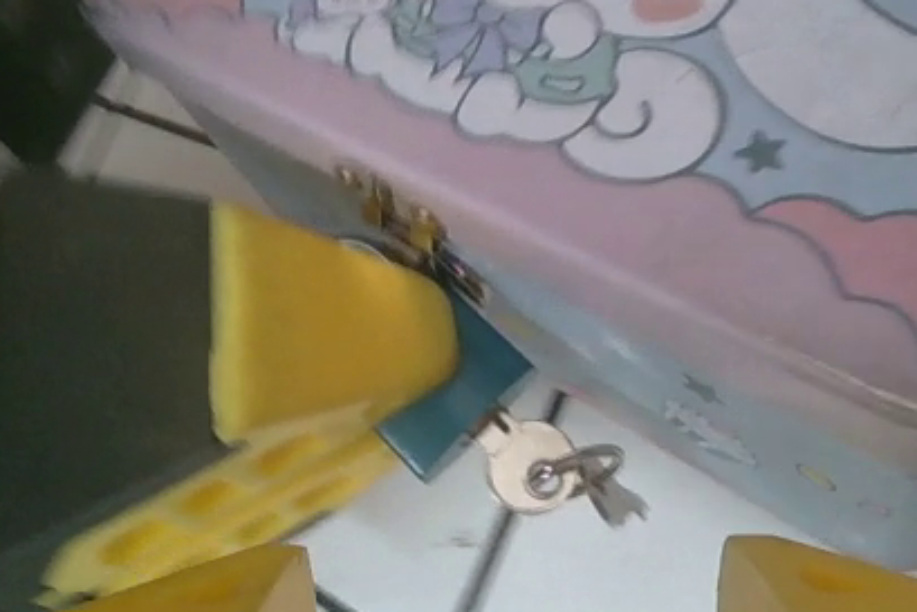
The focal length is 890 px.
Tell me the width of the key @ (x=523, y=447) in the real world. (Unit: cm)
1.3
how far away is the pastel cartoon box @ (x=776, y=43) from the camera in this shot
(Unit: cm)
11.4
